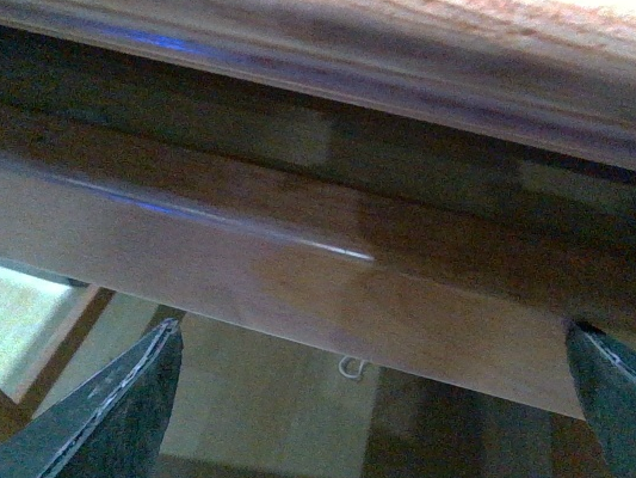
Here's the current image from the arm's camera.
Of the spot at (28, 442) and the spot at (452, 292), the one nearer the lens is the spot at (28, 442).
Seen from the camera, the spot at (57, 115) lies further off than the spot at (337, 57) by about 5.9 cm.
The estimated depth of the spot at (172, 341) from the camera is 9.6 cm.
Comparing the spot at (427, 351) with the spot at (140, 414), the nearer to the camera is the spot at (140, 414).
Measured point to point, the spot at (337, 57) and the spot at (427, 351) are 7.8 cm apart.
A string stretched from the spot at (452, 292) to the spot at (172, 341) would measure 5.9 cm.
